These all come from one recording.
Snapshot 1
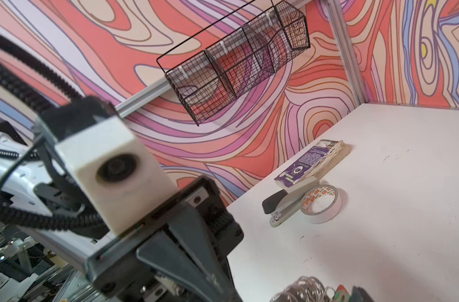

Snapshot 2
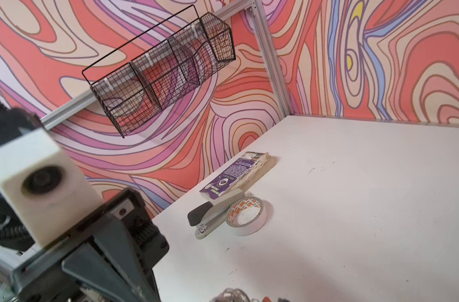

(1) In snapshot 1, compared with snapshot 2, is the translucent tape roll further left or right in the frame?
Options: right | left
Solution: right
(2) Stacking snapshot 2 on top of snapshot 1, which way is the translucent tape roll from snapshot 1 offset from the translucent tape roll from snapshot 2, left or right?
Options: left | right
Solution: right
